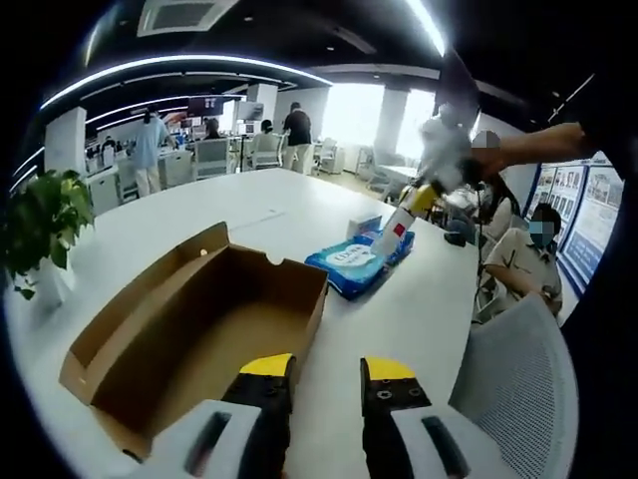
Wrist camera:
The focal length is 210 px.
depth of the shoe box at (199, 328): 0.246 m
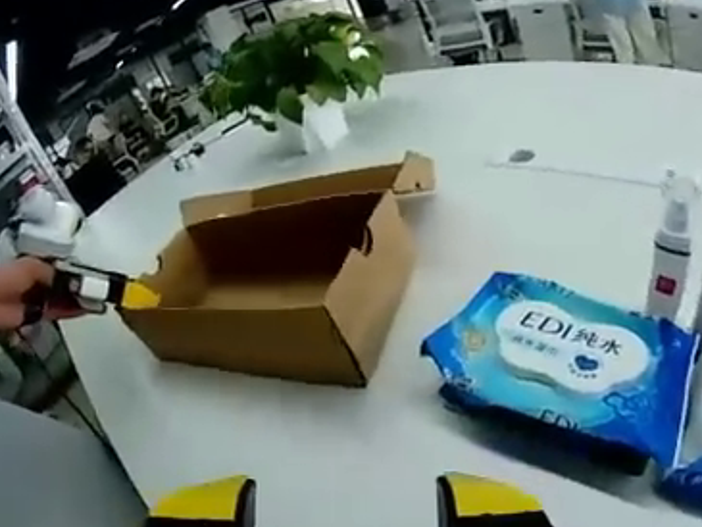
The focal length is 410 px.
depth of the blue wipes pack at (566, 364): 0.215 m
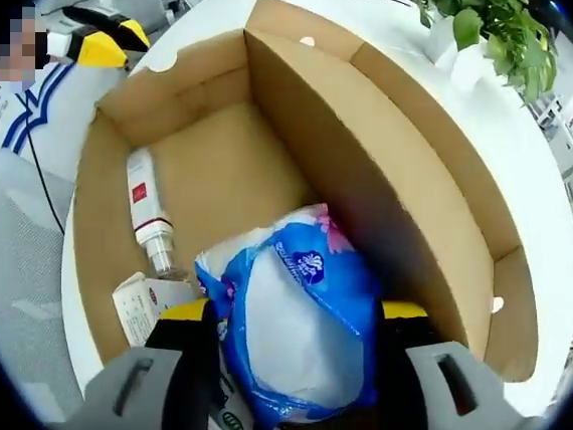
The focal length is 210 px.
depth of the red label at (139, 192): 0.141 m
